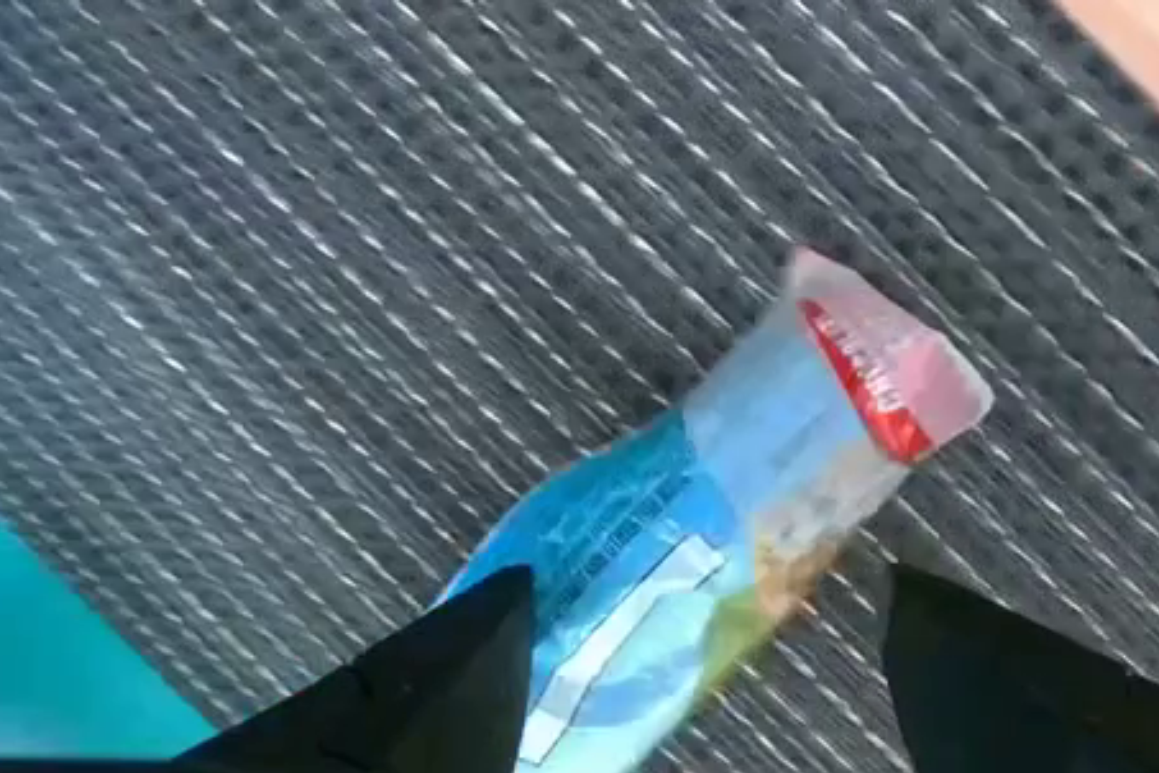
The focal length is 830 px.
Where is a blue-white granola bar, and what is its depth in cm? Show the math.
Location: (740, 500)
Edges: (563, 472), (747, 653)
Size in the image = sqrt((747 - 563)^2 + (653 - 472)^2) = 258 px
Physical size ≈ 3.8 cm
Distance from the camera = focal length * physical size / size in the image = 830 * 3.8 / 258 = 12.2 cm
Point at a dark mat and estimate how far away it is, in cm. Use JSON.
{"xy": [254, 282], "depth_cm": 15.0}
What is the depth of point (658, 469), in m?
0.12
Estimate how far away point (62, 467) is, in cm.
17.3
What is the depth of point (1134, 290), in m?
0.11
